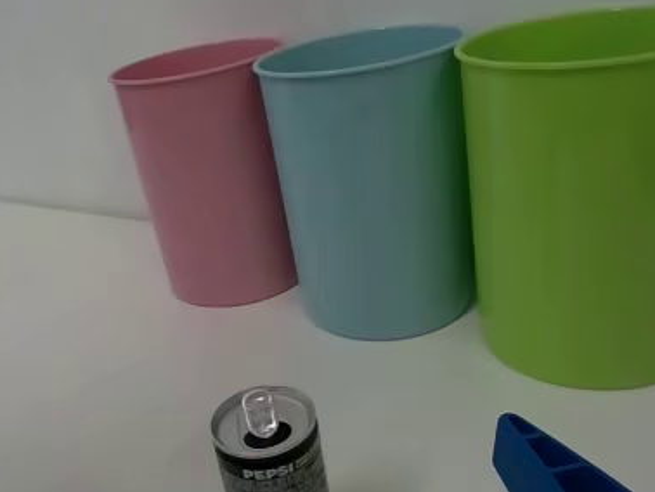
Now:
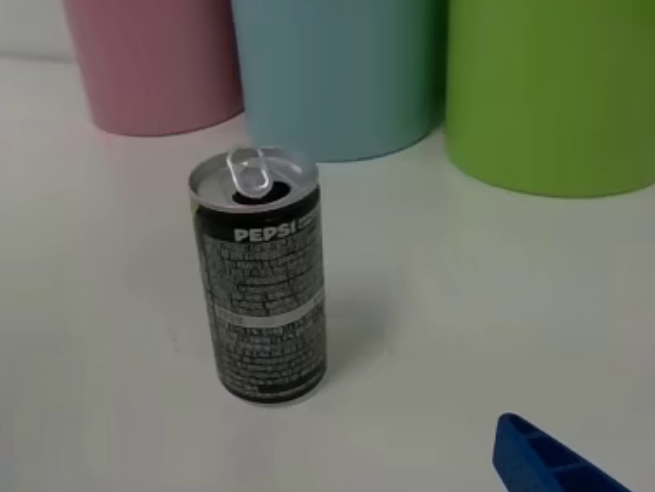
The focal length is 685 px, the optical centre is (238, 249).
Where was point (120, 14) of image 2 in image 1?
[190, 209]
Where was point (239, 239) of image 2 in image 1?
[247, 477]
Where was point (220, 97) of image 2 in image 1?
[279, 273]
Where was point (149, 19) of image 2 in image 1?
[215, 213]
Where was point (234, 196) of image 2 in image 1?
[246, 437]
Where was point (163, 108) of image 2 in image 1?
[229, 283]
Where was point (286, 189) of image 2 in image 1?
[288, 431]
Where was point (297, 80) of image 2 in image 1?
[339, 272]
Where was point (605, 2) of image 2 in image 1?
[599, 229]
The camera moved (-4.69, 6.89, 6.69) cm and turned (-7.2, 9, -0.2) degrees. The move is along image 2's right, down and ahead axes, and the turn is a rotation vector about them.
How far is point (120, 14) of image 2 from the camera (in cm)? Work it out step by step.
In image 1: (190, 209)
Lens distortion: small
With the camera's turn undone = (190, 209) rotated by (7.2, -9, 0.2) degrees = (78, 119)
Shift in y = 119 - 14 = 105 px
Pixels from centre = 119 - 249 = -130 px
Depth = (focal length * move down - pixels from centre * move ahead) / shift = (685 * 6.89 - (-130) * 6.69) / 105 = (4719.65 - (-869.7)) / 105 = 5589.35 / 105 = 53.2 cm
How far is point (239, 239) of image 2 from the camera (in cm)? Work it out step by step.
In image 1: (247, 477)
Lens distortion: small
With the camera's turn undone = (247, 477) rotated by (7.2, -9, 0.2) degrees = (139, 386)
Shift in y = 386 - 239 = 147 px
Pixels from centre = 386 - 249 = 137 px
Depth = (focal length * move down - pixels from centre * move ahead) / shift = (685 * 6.89 - 137 * 6.69) / 147 = (4719.65 - 916.53) / 147 = 3803.12 / 147 = 25.9 cm
